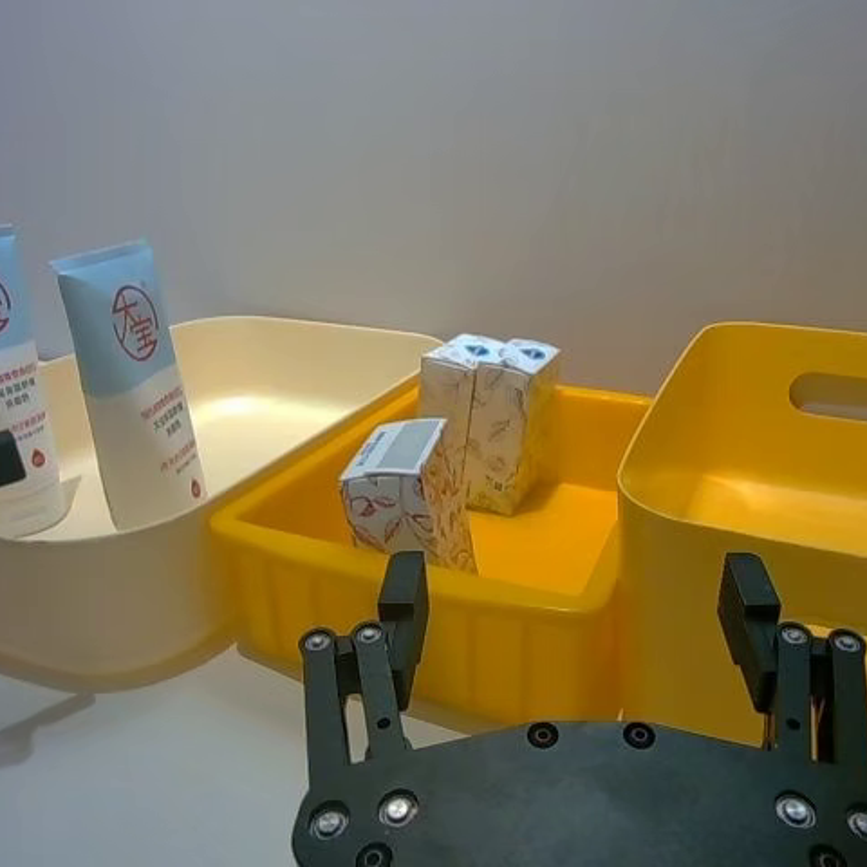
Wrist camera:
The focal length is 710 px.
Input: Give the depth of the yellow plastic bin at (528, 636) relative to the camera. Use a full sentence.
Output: Measured from the camera, the yellow plastic bin at (528, 636) is 26.7 cm away.
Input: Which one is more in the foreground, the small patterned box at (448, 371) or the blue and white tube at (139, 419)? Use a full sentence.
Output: Between the blue and white tube at (139, 419) and the small patterned box at (448, 371), the nearer to the camera turns out to be the blue and white tube.
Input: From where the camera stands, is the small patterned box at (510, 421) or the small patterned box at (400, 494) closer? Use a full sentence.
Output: Comparing the small patterned box at (510, 421) and the small patterned box at (400, 494), the smaller distance from the camera belongs to the small patterned box at (400, 494).
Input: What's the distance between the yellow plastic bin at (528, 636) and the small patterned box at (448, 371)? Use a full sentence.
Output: The distance of the yellow plastic bin at (528, 636) from the small patterned box at (448, 371) is about 20.1 cm.
